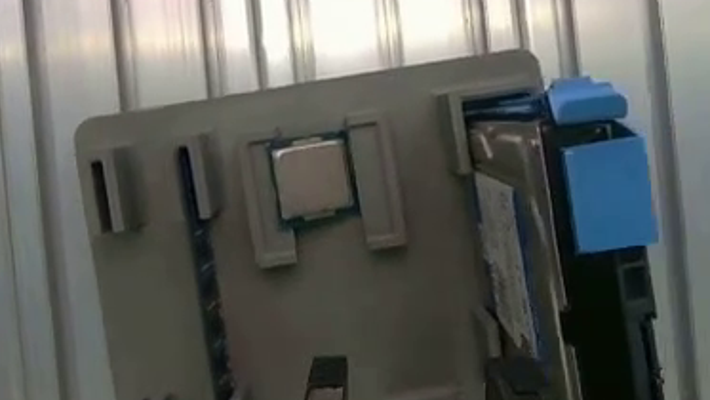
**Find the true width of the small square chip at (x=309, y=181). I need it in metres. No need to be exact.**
0.03

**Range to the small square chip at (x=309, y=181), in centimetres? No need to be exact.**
32

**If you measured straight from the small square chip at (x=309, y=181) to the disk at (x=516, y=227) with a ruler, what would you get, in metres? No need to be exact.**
0.12

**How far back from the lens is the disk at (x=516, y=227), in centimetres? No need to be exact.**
23

